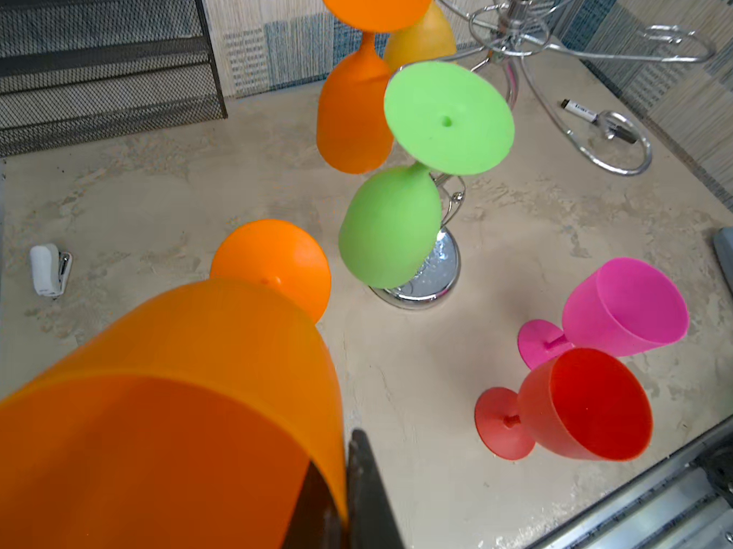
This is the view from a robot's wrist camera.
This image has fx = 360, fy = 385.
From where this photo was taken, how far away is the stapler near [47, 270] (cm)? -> 45.2cm or so.
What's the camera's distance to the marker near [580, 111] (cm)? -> Roughly 70.4cm from the viewpoint.
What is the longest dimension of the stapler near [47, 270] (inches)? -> Maybe 2.5in.
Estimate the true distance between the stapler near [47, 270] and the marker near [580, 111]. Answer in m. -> It comes to 0.906m.
